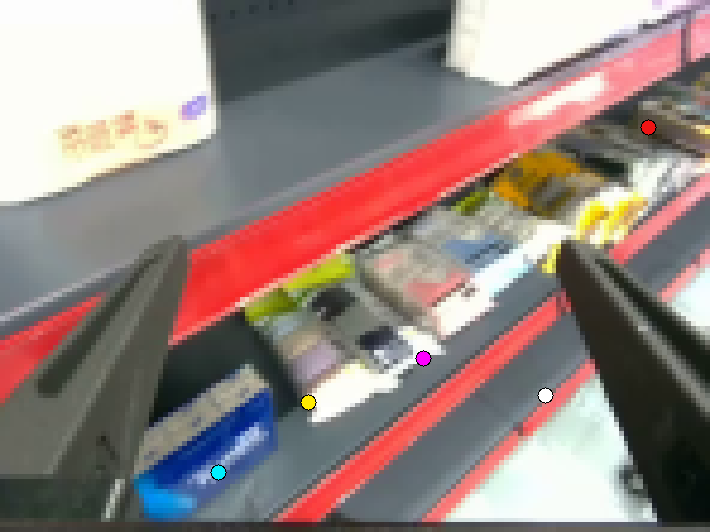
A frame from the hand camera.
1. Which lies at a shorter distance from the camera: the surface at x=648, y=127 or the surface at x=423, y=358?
Measured from the camera, the closer of the surface at x=648, y=127 and the surface at x=423, y=358 is the surface at x=423, y=358.
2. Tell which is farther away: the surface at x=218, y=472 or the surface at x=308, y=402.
Of the surface at x=218, y=472 and the surface at x=308, y=402, the more remote from the camera is the surface at x=308, y=402.
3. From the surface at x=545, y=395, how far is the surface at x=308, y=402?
Measured in 3D, the distance from the surface at x=545, y=395 to the surface at x=308, y=402 is 698mm.
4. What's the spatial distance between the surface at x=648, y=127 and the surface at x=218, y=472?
The surface at x=648, y=127 and the surface at x=218, y=472 are 1205mm apart.
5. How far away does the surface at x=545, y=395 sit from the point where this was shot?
The camera's distance to the surface at x=545, y=395 comes out to 1115mm.
